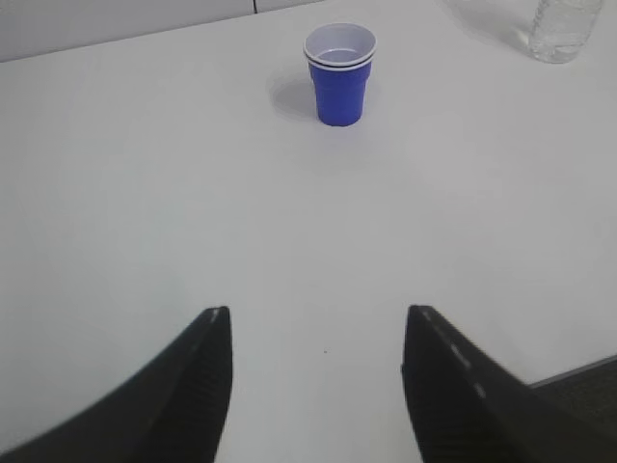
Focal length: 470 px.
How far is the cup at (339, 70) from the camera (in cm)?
47.9
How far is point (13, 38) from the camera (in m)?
0.614
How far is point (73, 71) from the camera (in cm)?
60.5
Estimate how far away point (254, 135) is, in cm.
51.7
